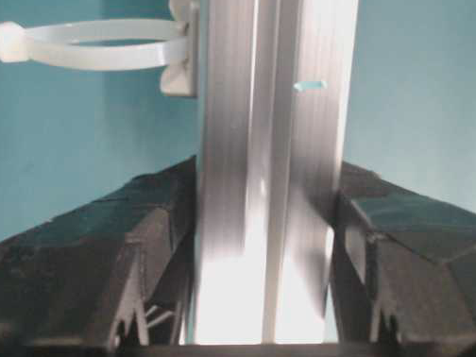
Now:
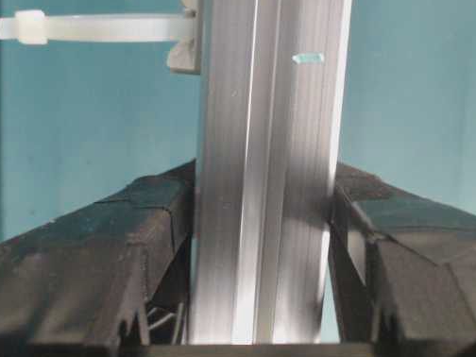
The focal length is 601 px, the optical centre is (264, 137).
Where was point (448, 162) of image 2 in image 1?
out of view
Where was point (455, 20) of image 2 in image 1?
out of view
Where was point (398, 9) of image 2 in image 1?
out of view
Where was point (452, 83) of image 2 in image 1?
out of view
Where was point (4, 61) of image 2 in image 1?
out of view
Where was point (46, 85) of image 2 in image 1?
out of view
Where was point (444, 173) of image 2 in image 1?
out of view
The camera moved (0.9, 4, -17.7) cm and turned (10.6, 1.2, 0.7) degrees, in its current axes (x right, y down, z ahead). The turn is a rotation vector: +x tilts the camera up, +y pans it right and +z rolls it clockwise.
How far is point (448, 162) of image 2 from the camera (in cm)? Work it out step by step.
In image 1: out of view, so can't triangulate
Estimated depth ≈ 43.6 cm
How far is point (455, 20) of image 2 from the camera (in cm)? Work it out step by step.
In image 1: out of view, so can't triangulate
Estimated depth ≈ 42.6 cm
